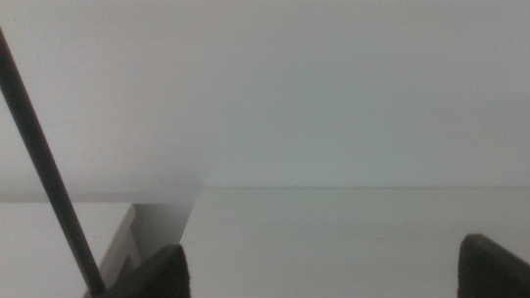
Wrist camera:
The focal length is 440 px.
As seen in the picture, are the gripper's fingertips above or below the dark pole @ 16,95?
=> Below
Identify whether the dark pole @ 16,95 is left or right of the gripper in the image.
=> Left
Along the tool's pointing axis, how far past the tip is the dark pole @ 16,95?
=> Approximately 11.9 inches
